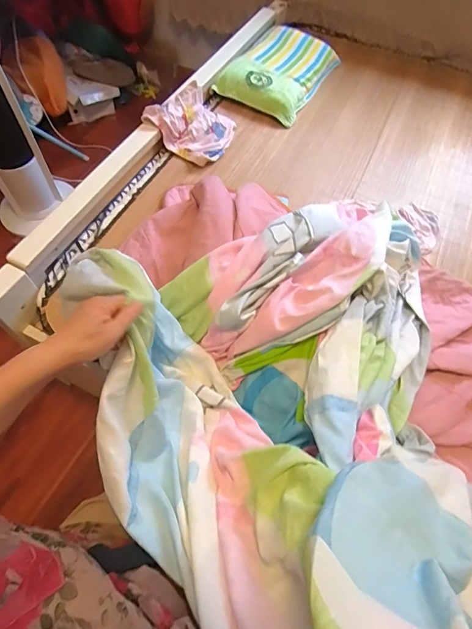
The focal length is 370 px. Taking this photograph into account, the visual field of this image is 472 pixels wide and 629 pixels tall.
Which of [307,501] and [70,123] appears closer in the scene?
[307,501]

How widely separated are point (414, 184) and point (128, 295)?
0.930 m

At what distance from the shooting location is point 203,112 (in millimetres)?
1055

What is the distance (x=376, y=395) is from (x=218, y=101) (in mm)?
1016

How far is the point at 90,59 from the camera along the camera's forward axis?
169.4 centimetres

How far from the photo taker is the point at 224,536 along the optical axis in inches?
18.00

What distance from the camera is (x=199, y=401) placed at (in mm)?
618

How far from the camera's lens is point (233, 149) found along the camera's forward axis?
3.431 ft

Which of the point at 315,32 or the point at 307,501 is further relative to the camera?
the point at 315,32

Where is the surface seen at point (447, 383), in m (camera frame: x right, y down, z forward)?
(0.407, 0.132, 0.715)

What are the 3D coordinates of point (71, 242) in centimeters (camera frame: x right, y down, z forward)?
(-37.1, -16.2, 83.8)

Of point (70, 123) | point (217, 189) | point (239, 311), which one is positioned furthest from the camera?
point (70, 123)

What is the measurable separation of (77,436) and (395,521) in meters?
0.896

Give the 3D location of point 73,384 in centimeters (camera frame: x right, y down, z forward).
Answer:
(-47.9, 20.6, 109.4)

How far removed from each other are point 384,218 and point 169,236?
48.0cm

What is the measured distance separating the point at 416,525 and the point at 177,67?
2038 millimetres

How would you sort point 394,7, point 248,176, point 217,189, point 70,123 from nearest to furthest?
point 217,189 < point 248,176 < point 394,7 < point 70,123

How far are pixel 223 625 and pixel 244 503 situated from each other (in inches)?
6.68

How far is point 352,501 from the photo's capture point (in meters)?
0.376

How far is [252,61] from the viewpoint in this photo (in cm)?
118.9

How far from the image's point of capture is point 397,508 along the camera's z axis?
38.2 centimetres

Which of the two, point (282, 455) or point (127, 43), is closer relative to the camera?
point (282, 455)

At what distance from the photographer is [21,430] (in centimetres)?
106.5
